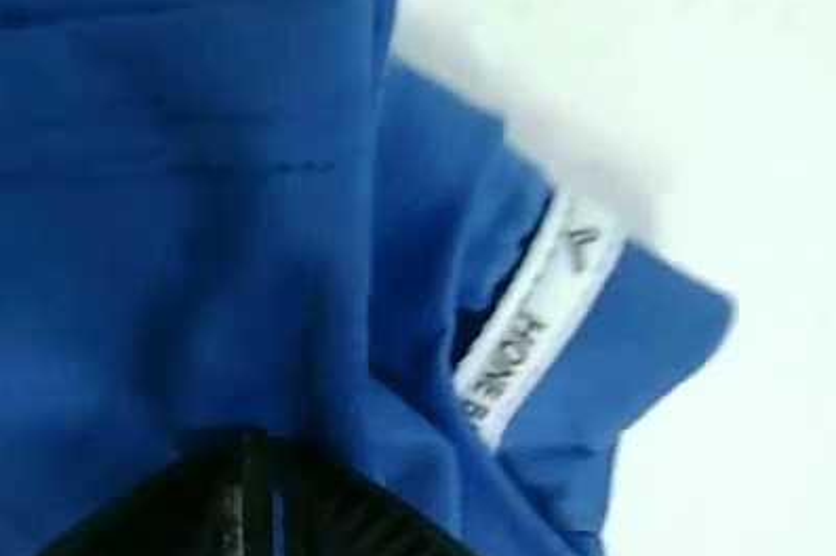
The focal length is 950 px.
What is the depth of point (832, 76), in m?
0.128
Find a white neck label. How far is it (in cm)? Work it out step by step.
Pixel: (523, 319)
Endpoints: (476, 427), (597, 203)
Size in the image = sqrt((597 - 476)^2 + (427 - 203)^2) = 255 px
Real size: about 3.4 cm
Depth = focal length * real size / size in the image = 950 * 3.4 / 255 = 12.7 cm
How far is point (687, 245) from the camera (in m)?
0.138
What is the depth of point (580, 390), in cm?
13.1
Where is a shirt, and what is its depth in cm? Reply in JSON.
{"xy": [9, 203], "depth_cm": 12.8}
